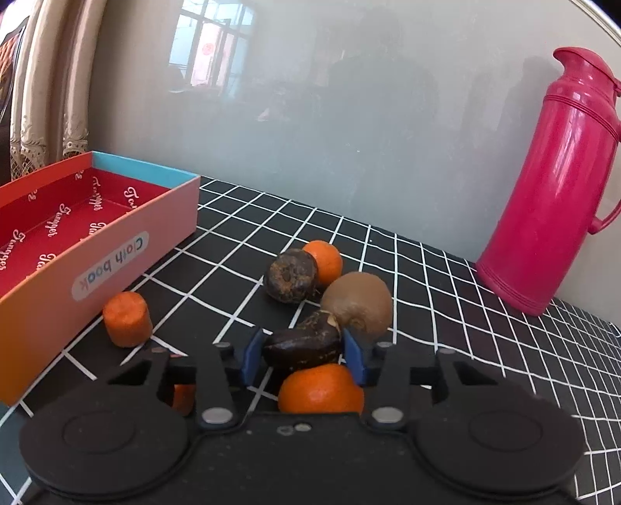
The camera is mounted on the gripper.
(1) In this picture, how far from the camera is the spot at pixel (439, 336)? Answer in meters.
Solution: About 0.22 meters from the camera.
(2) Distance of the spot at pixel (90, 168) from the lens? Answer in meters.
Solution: Roughly 0.26 meters from the viewpoint.
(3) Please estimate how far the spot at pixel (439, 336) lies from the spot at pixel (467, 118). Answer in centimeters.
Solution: Close to 30 centimeters.
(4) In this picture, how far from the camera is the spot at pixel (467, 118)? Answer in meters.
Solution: Approximately 0.32 meters.
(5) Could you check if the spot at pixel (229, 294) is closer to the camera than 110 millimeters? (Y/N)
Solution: N.
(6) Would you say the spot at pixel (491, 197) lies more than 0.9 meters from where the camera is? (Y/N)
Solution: N.
